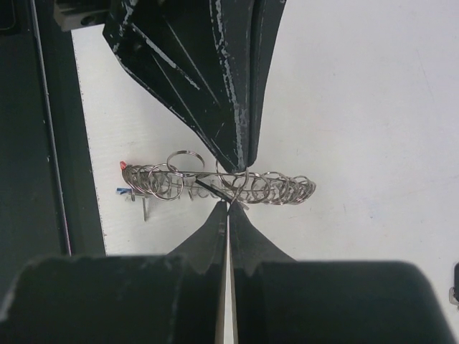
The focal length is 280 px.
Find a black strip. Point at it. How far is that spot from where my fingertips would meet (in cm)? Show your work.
Where the fingertips would meet: at (227, 208), depth ≈ 14.9 cm
Black strip: at (70, 139), depth ≈ 28.7 cm
Ahead = object depth - fingertip depth = 28.7 - 14.9 = 13.8 cm
Right of the fingertips ≈ -16.4 cm
Down from the fingertips ≈ -5.5 cm
Straight-line distance = √(ahead² + right² + down²) = √(13.8² + (-16.4)² + (-5.5)²) = 22.1 cm
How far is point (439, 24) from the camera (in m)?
0.405
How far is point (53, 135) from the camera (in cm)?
28.4
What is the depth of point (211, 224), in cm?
11.0
